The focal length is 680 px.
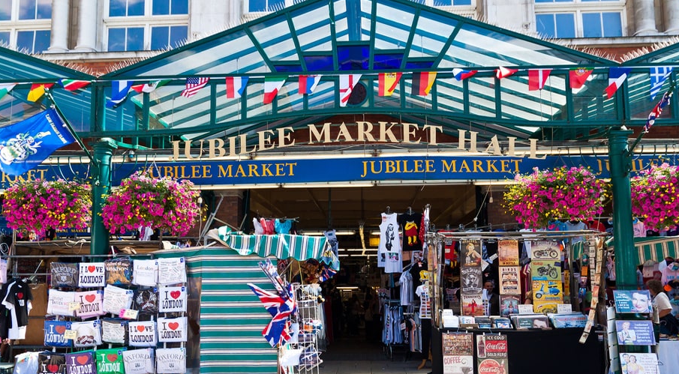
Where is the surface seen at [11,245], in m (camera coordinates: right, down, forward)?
(-5.39, 0.96, 11.37)

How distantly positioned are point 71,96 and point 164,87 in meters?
1.70

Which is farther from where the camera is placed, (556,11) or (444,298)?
(556,11)

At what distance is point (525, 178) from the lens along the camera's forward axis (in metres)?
9.83

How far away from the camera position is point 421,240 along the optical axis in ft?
44.3

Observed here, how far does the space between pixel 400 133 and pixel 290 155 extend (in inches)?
112

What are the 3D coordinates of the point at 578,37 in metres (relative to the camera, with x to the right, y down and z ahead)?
(5.93, -3.73, 16.90)

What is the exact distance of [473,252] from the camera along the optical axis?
33.9ft

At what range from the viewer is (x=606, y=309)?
962 centimetres

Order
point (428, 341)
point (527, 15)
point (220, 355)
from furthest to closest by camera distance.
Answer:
point (527, 15), point (428, 341), point (220, 355)

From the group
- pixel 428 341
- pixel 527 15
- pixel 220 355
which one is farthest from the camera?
pixel 527 15

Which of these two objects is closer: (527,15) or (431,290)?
(431,290)

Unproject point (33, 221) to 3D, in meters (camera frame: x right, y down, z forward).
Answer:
(-4.31, 0.49, 9.73)

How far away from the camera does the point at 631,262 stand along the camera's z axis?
31.0 feet

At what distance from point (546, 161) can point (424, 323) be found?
3.69 m

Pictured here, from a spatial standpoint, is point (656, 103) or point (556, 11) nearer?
point (656, 103)

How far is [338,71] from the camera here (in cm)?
996

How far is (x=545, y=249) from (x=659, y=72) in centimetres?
303

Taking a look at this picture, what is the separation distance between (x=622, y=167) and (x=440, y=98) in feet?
13.9

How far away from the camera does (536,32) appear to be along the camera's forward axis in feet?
54.5

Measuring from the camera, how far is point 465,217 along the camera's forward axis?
18.0 m

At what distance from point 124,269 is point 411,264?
5.95 metres

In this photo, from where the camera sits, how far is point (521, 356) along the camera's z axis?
935 cm
